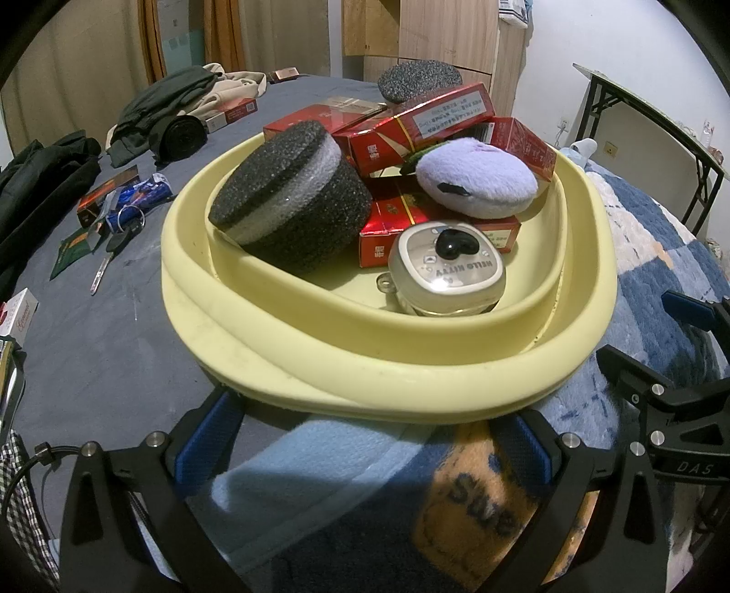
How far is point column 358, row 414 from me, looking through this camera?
70 millimetres.

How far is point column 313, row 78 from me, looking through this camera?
423 millimetres.

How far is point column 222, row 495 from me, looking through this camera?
68 millimetres.

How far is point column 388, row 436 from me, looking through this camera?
77 millimetres.

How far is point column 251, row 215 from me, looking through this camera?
88 millimetres.

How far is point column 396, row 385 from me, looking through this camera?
66 millimetres.

